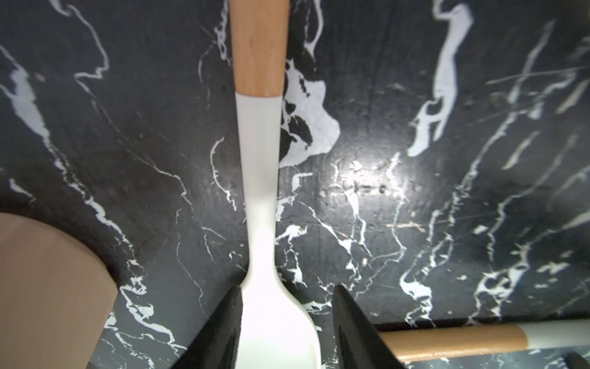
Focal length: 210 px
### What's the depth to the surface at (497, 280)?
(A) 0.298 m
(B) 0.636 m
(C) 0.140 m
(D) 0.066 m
C

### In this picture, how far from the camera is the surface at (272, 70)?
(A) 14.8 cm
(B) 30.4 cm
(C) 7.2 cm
C

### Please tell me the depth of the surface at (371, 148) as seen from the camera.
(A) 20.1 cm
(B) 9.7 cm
B

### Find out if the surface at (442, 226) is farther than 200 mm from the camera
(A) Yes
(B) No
B

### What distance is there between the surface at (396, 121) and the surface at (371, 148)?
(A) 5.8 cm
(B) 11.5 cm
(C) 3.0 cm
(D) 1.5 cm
D

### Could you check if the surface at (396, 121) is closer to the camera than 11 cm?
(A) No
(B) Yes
B

